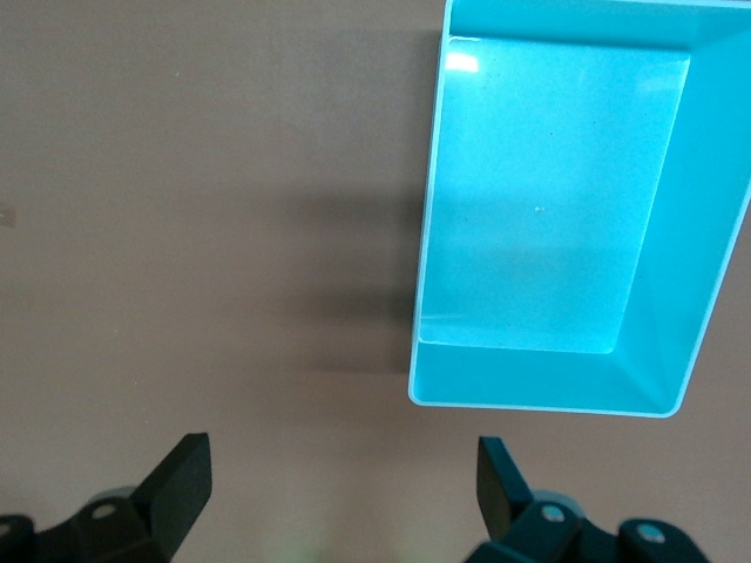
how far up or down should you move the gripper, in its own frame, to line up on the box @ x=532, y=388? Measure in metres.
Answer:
0.067 down
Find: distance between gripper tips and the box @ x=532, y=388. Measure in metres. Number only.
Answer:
0.299
